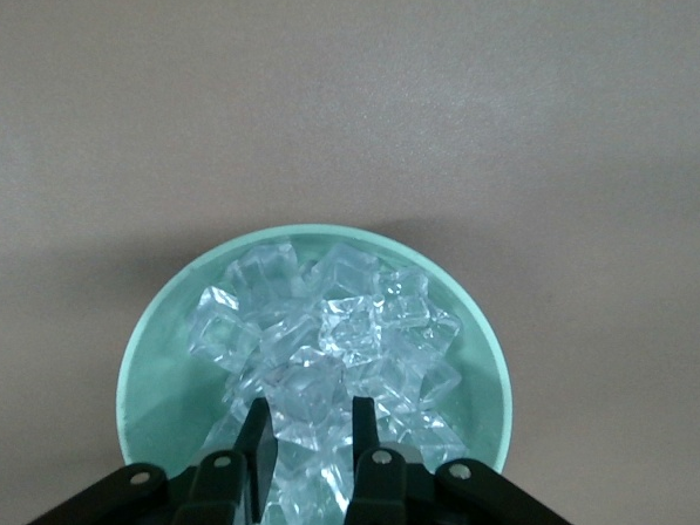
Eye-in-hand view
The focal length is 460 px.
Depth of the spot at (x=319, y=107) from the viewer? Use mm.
188 millimetres, roughly.

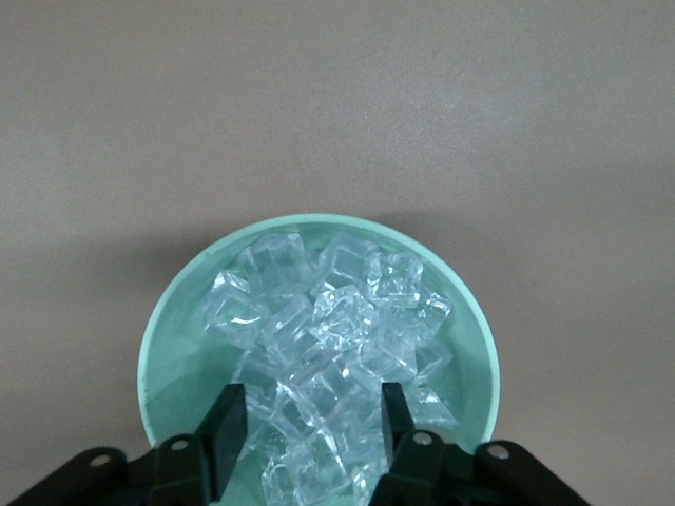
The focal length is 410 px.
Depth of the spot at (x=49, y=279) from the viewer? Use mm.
199 millimetres, roughly.

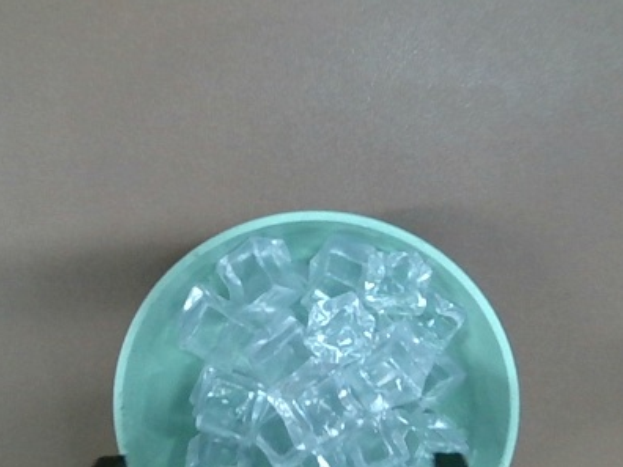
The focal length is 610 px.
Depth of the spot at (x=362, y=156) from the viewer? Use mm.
241 millimetres, roughly.

